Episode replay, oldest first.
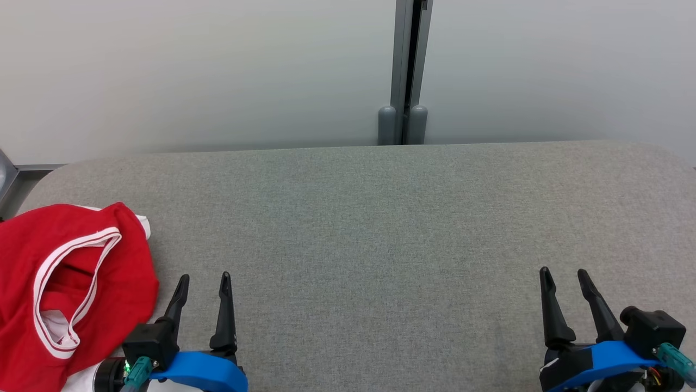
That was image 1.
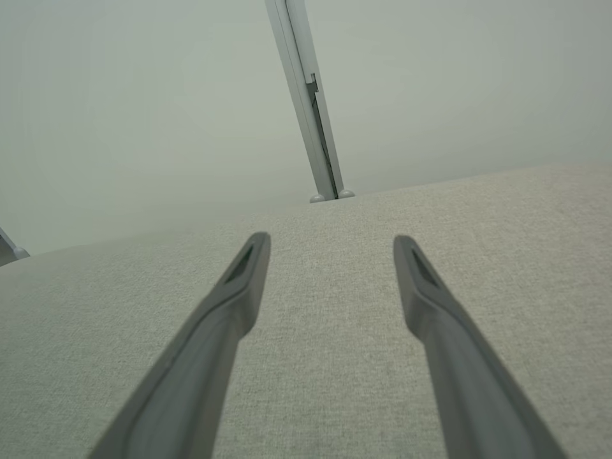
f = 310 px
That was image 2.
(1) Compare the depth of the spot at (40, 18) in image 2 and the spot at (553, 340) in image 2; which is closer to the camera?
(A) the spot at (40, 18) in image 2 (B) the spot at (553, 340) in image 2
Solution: (B)
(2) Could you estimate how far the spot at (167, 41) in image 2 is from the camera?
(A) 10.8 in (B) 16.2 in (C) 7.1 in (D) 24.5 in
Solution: (D)
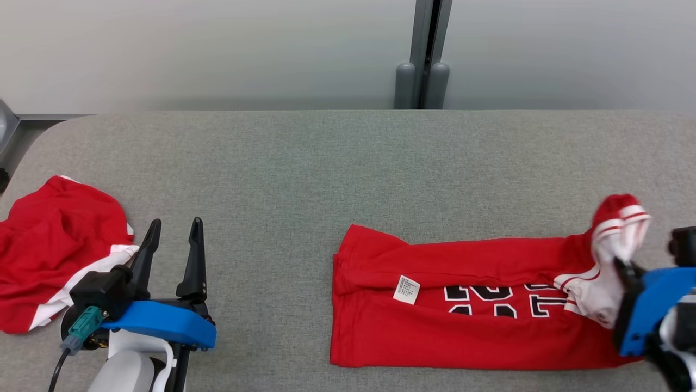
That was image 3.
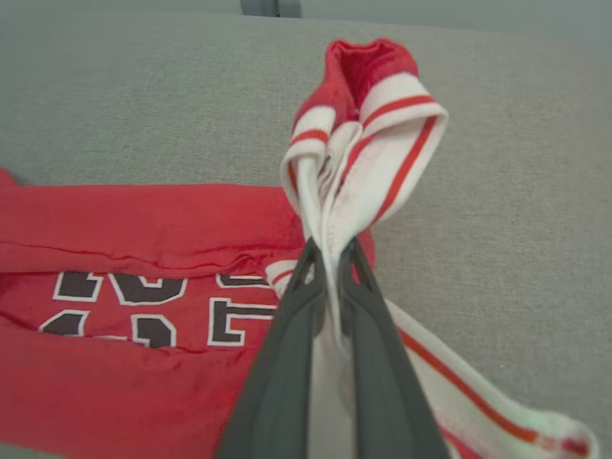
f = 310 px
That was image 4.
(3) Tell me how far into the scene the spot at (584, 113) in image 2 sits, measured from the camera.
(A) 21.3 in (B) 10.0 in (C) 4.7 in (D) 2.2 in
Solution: (A)
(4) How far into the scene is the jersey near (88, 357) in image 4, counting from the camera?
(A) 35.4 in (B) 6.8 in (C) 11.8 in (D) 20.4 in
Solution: (B)
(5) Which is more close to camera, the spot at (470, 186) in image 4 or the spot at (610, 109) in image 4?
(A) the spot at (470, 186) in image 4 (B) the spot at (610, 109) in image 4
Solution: (A)
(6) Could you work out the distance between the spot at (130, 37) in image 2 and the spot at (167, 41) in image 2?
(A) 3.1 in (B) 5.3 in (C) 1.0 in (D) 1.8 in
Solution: (A)
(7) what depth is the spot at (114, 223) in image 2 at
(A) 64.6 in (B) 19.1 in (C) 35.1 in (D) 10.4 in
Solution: (C)
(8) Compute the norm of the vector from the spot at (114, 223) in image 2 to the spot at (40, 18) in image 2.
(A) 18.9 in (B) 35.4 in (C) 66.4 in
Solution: (A)
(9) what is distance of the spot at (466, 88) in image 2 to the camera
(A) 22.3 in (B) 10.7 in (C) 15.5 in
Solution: (A)
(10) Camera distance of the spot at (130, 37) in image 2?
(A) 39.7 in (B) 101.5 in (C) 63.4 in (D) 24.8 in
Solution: (D)
